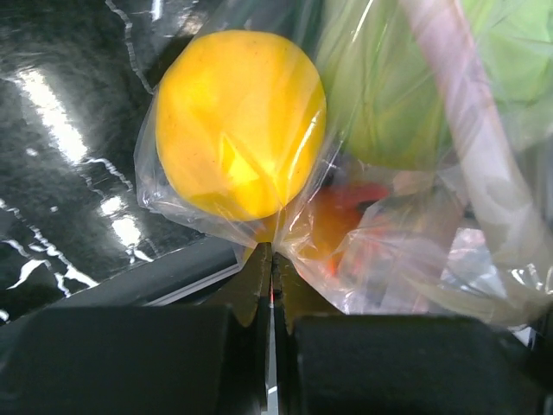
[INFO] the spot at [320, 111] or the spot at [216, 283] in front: the spot at [320, 111]
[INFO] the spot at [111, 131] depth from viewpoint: 16.4 centimeters
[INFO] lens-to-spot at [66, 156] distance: 16.2 centimeters
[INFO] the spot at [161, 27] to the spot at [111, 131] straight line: 5.5 centimeters
